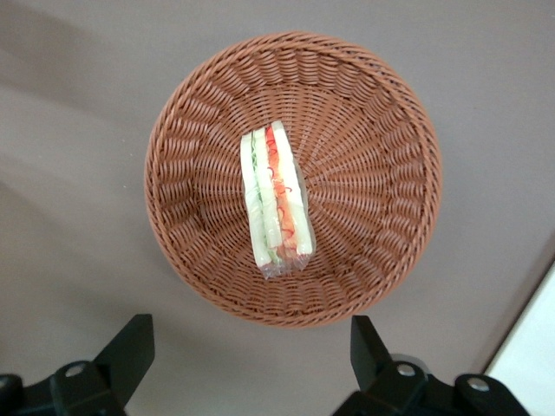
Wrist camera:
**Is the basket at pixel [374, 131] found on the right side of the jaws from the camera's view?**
yes

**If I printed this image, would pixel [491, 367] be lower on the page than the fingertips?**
Yes.

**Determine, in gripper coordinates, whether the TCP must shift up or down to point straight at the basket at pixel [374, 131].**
Move the gripper up.

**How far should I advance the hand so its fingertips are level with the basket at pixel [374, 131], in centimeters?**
21.5 centimeters in the pointing direction.

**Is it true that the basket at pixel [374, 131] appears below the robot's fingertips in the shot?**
No.

